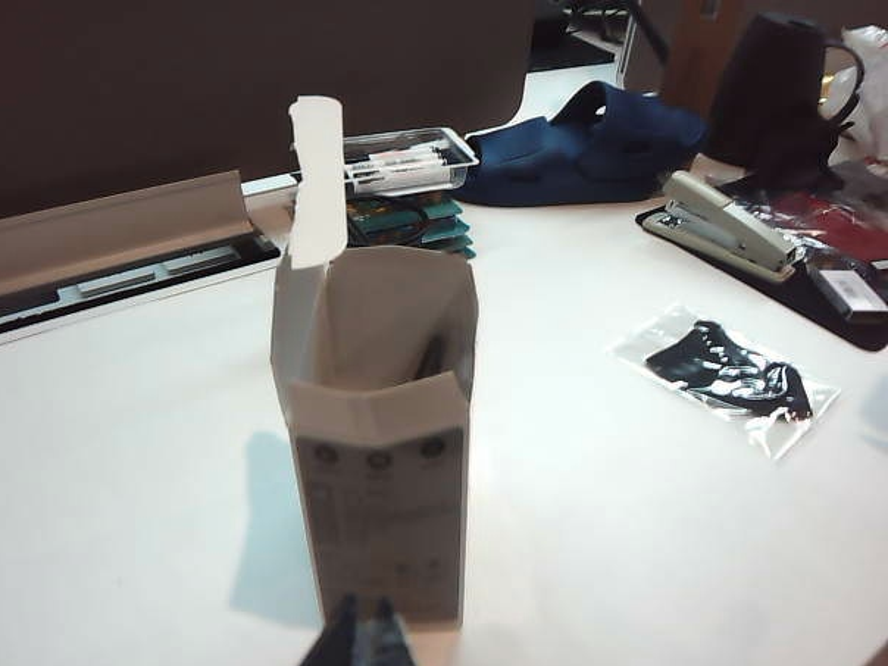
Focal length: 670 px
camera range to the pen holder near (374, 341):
40.2 cm
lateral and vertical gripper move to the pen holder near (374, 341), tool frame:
left: 2.7 cm / down: 10.9 cm
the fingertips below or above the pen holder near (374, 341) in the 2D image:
below
